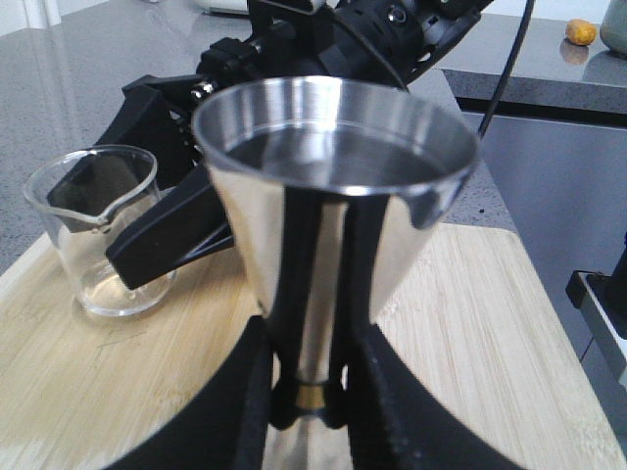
How far does the spot at pixel (274, 109) lie from the point of view of this shot?
Approximately 96 millimeters.
How far does the spot at pixel (191, 237) lie from the point of view of this shot?
Approximately 203 millimeters.
How far does the spot at pixel (335, 245) lie from the point of view of this shot?
Approximately 68 millimeters.
How far does the spot at pixel (460, 412) lie from the point of view of this shot?
Approximately 194 millimeters.
